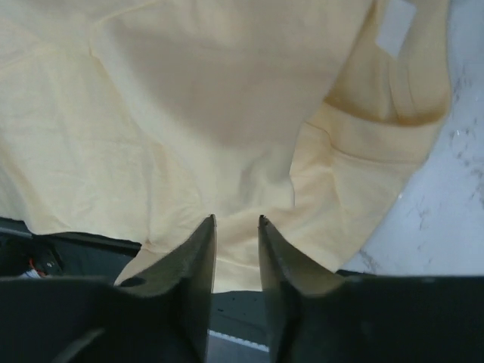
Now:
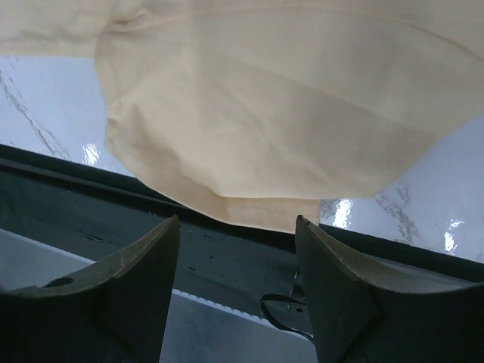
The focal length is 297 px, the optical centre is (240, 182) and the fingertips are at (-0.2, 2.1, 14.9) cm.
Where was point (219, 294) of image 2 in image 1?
[245, 331]
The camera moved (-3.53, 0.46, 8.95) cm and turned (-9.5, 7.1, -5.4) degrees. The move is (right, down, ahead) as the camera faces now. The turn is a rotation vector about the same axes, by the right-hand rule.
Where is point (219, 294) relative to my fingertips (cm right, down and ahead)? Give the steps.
Same point in image 1: (245, 331)
Lens distortion: small
Corrected for the turn = (245, 331) rotated by (9.5, -7.1, 5.4) degrees = (198, 273)
Shift in x = 198 − 219 = -21 px
Pixels from centre = 198 − 240 = -42 px
Depth = (focal length × move right − pixels from centre × move ahead) ÷ shift = (297 × (-3.53) − (-42) × 8.95) ÷ (-21) = (-1048.41 − (-375.9)) ÷ (-21) = -672.51 ÷ (-21) = 32.0 cm
Right of the camera = (x − centre x) × depth ÷ focal length = (219 − 240) × 32.0 ÷ 297 = -2.3 cm
Down from the camera = (y − centre y) × depth ÷ focal length = (294 − 182) × 32.0 ÷ 297 = 12.1 cm
Offset = (right, down, depth) − fingertips = (-2.3, 12.1, 32.0) − (-0.2, 2.1, 14.9) = (-2.1, 10.0, 17.1) cm
Is that point where the fingertips would close? no
